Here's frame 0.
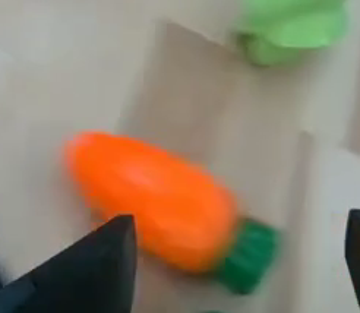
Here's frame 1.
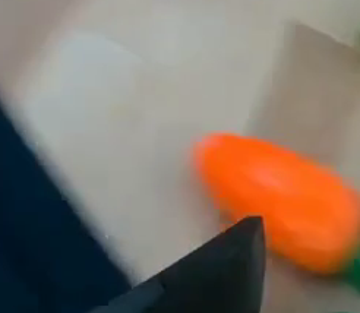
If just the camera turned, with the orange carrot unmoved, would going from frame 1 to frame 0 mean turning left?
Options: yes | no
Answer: no
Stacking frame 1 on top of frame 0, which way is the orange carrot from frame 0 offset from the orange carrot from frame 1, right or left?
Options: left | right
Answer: left
